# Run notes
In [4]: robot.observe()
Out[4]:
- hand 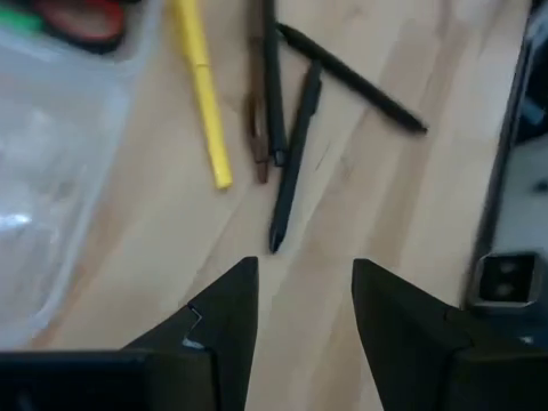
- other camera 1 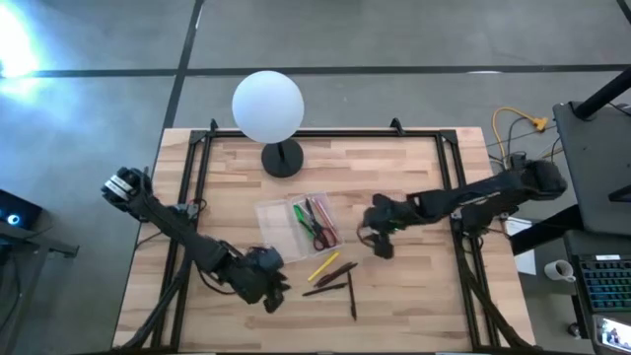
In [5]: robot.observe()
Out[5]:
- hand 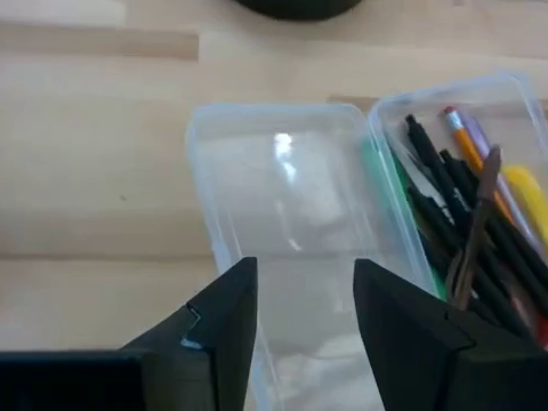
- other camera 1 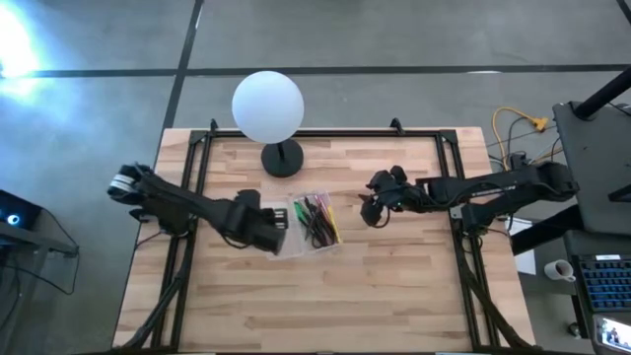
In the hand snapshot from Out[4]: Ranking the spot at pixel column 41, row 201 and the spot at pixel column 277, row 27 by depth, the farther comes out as the spot at pixel column 277, row 27.
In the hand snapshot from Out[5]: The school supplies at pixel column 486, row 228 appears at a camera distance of 26.4 centimetres.
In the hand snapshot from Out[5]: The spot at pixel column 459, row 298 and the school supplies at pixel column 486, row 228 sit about 5.7 centimetres from each other.
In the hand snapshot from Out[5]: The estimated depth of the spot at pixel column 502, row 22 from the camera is 31.1 centimetres.
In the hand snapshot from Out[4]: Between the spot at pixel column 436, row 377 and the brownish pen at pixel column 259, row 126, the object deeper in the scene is the brownish pen at pixel column 259, row 126.
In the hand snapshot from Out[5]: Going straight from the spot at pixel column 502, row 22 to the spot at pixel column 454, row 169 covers 14.8 centimetres.
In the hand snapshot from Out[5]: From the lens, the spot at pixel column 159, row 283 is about 24.4 centimetres away.
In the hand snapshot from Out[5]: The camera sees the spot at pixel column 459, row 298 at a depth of 24.6 centimetres.
